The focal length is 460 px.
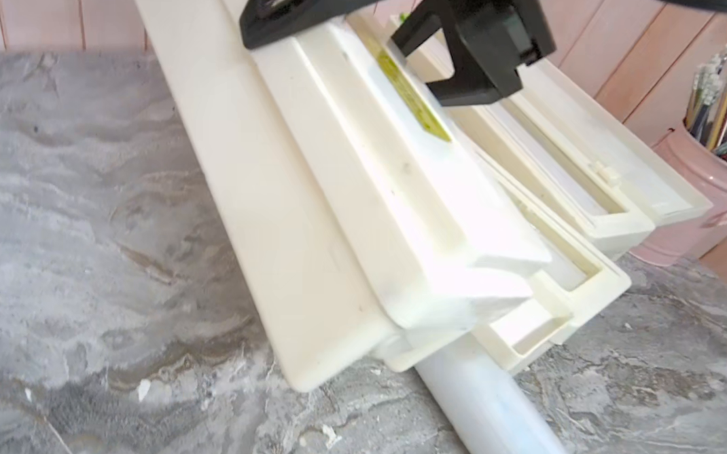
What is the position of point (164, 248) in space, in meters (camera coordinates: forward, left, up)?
(0.322, 0.149, -0.015)

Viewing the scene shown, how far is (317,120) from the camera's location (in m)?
0.169

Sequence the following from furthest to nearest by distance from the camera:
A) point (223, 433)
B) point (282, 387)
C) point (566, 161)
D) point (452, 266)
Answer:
point (566, 161) > point (282, 387) > point (223, 433) > point (452, 266)

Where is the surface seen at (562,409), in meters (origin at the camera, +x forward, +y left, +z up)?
(0.354, -0.143, -0.128)

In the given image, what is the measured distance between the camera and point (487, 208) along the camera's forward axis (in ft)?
0.575

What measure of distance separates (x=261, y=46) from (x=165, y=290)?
0.181 metres

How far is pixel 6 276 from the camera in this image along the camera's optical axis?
26.1 centimetres

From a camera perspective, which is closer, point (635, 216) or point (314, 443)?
point (314, 443)

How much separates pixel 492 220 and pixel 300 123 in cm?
7.6

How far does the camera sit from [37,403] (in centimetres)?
21.9

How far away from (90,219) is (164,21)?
15.8 cm

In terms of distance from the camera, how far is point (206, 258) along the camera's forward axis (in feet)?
1.079

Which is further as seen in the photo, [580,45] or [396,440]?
[580,45]

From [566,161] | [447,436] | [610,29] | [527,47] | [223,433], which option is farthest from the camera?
[610,29]

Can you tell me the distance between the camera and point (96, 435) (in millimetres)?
220

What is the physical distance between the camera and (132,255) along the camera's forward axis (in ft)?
1.007

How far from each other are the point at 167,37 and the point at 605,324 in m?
0.414

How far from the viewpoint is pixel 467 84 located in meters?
0.234

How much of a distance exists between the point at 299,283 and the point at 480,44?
0.113 meters

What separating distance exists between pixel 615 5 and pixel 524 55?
605mm

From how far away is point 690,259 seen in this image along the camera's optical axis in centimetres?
57.1

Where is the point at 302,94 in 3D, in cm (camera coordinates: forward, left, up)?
(17.4, 2.4, 4.5)

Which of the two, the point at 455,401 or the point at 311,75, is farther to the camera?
the point at 455,401
